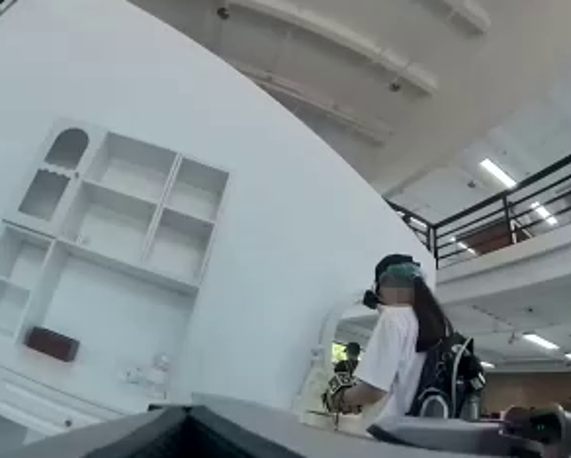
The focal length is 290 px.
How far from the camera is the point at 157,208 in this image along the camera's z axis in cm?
133.3

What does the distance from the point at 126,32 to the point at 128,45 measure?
0.671 ft

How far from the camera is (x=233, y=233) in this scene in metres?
1.74

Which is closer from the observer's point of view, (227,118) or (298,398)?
(298,398)

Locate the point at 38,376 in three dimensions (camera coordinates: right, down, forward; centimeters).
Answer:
(-71.9, 45.1, 60.5)

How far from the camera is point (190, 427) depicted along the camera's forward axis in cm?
8.7

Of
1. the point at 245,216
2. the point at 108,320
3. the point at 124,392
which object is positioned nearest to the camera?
the point at 124,392

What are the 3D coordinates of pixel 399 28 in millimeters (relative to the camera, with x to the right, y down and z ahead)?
(2242, -3552, 5076)

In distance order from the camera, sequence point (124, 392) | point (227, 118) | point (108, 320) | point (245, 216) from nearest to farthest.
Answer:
point (124, 392), point (108, 320), point (245, 216), point (227, 118)

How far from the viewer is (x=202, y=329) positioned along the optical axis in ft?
4.80

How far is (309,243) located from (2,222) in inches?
69.60

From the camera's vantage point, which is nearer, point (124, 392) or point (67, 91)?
point (124, 392)

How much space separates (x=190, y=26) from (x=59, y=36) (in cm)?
357.8

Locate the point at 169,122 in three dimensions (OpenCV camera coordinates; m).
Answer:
(-0.737, -0.739, 1.837)

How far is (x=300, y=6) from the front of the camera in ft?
16.18

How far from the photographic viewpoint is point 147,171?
163.4cm

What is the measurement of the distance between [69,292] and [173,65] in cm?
184.9

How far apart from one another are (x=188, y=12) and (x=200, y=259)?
16.584ft

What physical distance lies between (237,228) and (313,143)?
98.4cm

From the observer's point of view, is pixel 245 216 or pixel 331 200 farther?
pixel 331 200

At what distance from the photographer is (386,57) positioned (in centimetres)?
554.6

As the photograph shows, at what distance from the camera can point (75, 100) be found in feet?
5.21

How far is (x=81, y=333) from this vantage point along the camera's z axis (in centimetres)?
116.4
